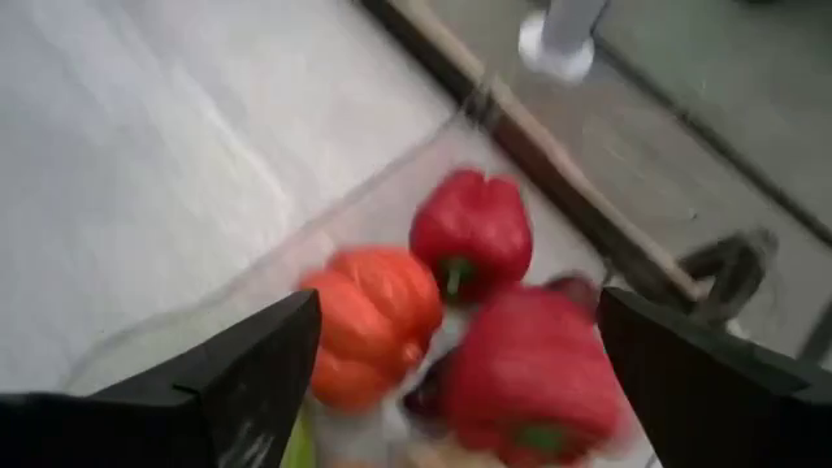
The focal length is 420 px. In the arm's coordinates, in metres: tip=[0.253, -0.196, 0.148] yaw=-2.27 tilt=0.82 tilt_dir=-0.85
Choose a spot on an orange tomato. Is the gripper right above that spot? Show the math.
Orange tomato: pixel (371, 319)
Going straight down, the gripper lands at: (408, 366)
Gap right in the picture ≈ -0.019 m
Gap up in the picture ≈ 0.018 m
Picture right, in the arm's axes = (cos(yaw), sin(yaw)) = (cos(-2.27), sin(-2.27)) = (-0.644, -0.765)
Picture up, in the arm's axes = (-sin(yaw), cos(yaw)) = (0.765, -0.644)
Move = gap right × picture right + gap up × picture up = -0.019 × (-0.644, -0.765) + 0.018 × (0.765, -0.644) = (0.026, 0.003) m
New position = tip + move = (0.253, -0.196) + (0.026, 0.003) = (0.279, -0.193) m
Length of the move = √(0.026² + 0.003²) = 0.026 m
Lined up (within 0.02 m)? 0.026 ≥ 0.02, so no
